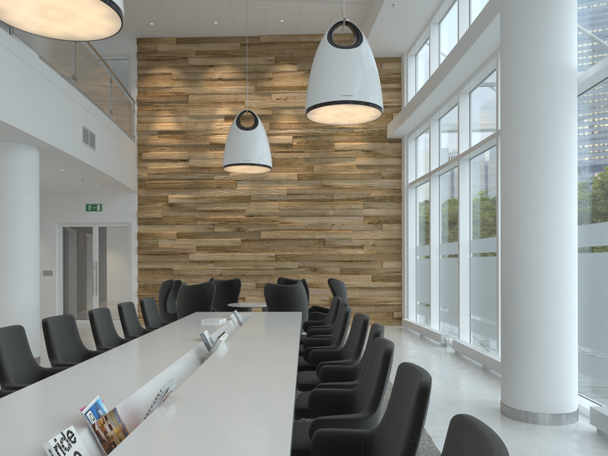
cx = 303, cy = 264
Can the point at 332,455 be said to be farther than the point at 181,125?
No

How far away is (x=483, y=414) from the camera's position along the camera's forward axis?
16.2 feet

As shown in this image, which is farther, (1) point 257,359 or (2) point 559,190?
(2) point 559,190

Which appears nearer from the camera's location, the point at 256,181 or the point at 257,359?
the point at 257,359

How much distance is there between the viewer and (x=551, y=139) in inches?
181

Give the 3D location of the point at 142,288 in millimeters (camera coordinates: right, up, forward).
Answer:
(-3790, -557, 12333)

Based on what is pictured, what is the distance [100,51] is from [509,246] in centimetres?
1115

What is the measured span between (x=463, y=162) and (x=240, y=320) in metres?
4.59

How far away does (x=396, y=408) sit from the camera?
2.33 meters

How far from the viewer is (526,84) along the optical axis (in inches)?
184

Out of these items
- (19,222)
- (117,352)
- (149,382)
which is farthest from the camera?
(19,222)

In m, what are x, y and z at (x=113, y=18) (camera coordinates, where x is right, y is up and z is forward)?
(-1.29, 1.67, 3.58)

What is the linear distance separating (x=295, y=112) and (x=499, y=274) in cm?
689

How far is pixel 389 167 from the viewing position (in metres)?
12.1

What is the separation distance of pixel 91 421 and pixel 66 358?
2.58m

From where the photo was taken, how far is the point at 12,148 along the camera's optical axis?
7.16m

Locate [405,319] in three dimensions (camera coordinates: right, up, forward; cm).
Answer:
(218, -119, 1133)

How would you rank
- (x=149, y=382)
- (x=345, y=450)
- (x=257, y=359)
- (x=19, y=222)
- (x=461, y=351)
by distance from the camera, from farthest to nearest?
(x=461, y=351)
(x=19, y=222)
(x=257, y=359)
(x=149, y=382)
(x=345, y=450)

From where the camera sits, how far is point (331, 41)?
5689mm

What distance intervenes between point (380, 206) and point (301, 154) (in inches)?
85.6

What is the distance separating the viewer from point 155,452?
6.25 ft

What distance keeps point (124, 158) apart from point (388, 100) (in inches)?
236

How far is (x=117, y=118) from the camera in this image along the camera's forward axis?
10.7 metres
